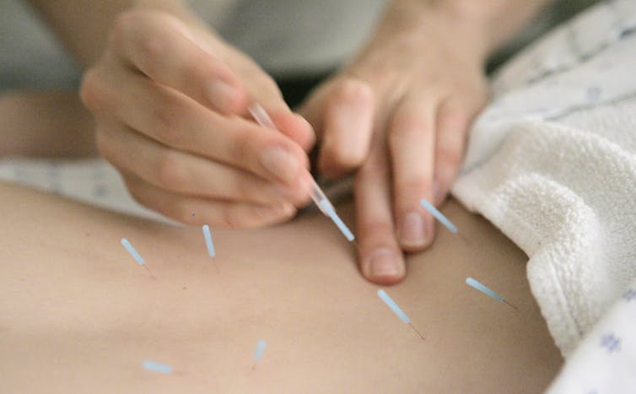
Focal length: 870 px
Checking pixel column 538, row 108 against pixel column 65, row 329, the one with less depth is pixel column 65, row 329.
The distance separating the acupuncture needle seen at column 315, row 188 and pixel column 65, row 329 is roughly 9.8 cm.
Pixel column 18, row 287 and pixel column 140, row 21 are 10.1 cm apart.
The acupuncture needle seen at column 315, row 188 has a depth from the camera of 31.0 cm.
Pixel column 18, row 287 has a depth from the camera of 28.8 cm.
